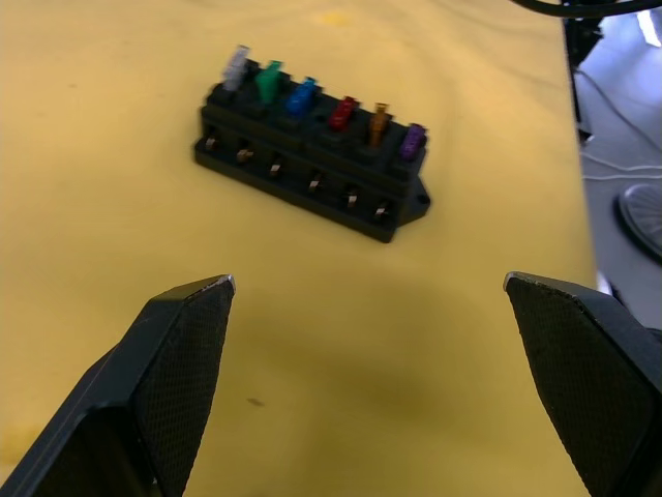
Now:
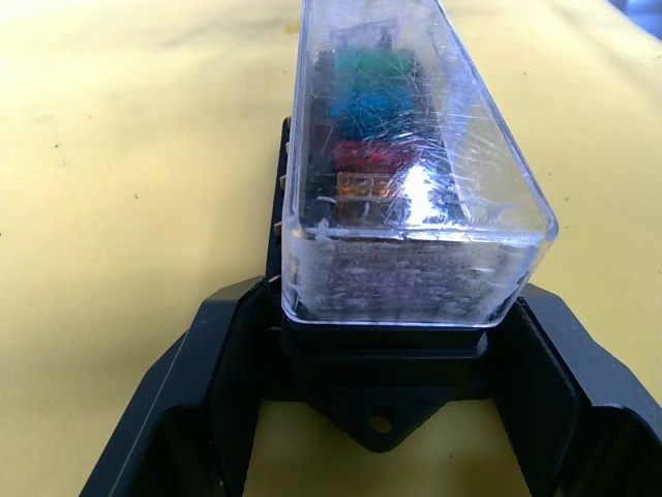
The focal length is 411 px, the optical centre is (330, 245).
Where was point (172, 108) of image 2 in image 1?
[196, 51]
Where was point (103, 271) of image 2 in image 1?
[105, 137]
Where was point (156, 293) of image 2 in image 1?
[129, 160]
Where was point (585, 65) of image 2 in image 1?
[499, 135]
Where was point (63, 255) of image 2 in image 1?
[86, 118]
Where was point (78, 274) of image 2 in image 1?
[89, 132]
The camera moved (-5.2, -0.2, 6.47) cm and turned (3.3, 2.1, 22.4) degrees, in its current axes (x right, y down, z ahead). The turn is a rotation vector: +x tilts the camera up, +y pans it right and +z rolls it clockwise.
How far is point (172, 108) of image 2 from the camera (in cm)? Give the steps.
In image 1: (196, 51)
Lens distortion: small
Corrected for the turn = (196, 51) rotated by (-3.3, -2.1, -22.4) degrees = (123, 143)
Shift in x = 123 - 172 = -49 px
Pixels from centre = 123 - 330 = -207 px
Depth = (focal length × move right - pixels from centre × move ahead) / shift = (411 × (-5.2) - (-207) × 6.47) / (-49) = (-2137.2 - (-1339.29)) / (-49) = -797.91 / (-49) = 16.3 cm
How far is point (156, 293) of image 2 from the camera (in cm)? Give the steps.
In image 1: (129, 160)
Lens distortion: small
Corrected for the turn = (129, 160) rotated by (-3.3, -2.1, -22.4) degrees = (98, 269)
Shift in x = 98 - 156 = -58 px
Pixels from centre = 98 - 330 = -232 px
Depth = (focal length × move right - pixels from centre × move ahead) / shift = (411 × (-5.2) - (-232) × 6.47) / (-58) = (-2137.2 - (-1501.04)) / (-58) = -636.16 / (-58) = 11.0 cm
